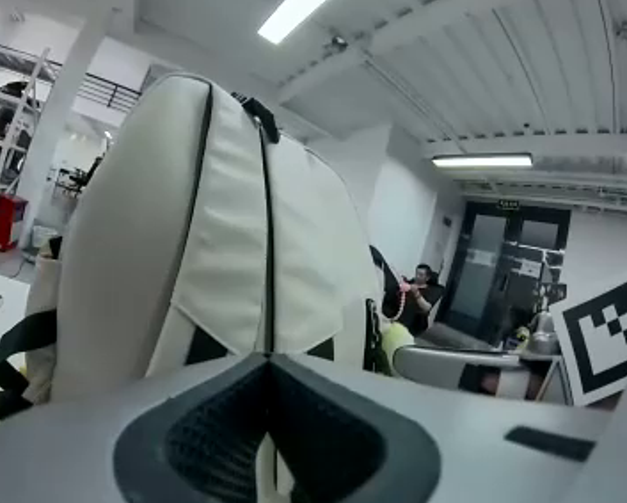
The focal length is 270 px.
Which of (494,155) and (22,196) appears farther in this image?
(494,155)

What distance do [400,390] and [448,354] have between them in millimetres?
145

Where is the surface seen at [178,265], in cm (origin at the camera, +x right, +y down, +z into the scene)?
(-8.4, 1.0, 15.4)

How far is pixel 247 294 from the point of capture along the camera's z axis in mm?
181

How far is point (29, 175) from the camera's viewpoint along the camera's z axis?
67.10 inches

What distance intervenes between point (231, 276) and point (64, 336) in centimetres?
12.3

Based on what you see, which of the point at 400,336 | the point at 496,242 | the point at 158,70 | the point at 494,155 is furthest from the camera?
the point at 496,242

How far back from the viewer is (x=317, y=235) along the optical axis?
25.6 cm

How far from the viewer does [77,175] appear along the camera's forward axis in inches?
119.05

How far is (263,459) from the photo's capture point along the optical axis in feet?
0.58

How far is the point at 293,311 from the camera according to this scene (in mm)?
203

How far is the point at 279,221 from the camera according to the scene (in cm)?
22.8

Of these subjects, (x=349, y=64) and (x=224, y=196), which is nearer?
(x=224, y=196)

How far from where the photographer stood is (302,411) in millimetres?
88

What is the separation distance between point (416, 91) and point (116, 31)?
348.5 centimetres

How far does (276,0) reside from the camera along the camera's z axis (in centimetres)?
175.2

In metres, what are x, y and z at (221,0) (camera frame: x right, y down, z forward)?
(-0.764, -2.329, 1.787)

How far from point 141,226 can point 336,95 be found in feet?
11.82

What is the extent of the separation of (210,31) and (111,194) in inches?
130.92

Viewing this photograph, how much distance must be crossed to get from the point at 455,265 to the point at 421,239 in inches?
57.70

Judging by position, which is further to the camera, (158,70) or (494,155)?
(158,70)

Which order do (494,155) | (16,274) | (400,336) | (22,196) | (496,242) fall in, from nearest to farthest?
1. (400,336)
2. (16,274)
3. (22,196)
4. (494,155)
5. (496,242)

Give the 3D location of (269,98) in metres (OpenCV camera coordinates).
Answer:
(-0.550, -2.071, 3.261)
